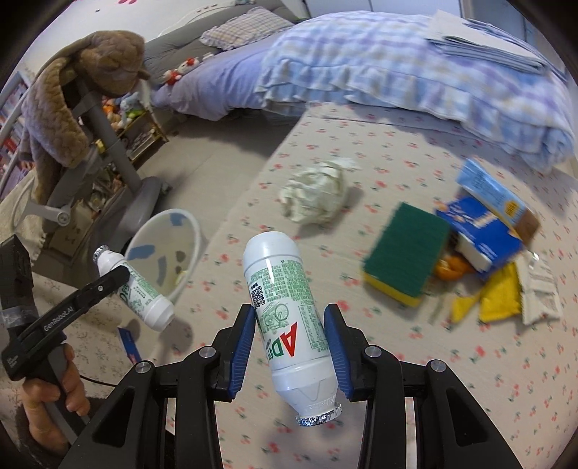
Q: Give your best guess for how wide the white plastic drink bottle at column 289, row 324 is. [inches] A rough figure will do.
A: 1 inch
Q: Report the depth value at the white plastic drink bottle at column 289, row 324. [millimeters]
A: 100 millimeters
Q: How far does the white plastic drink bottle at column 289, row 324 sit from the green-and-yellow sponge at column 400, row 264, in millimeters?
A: 122 millimeters
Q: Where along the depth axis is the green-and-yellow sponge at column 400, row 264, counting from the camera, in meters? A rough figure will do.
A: 0.17 meters
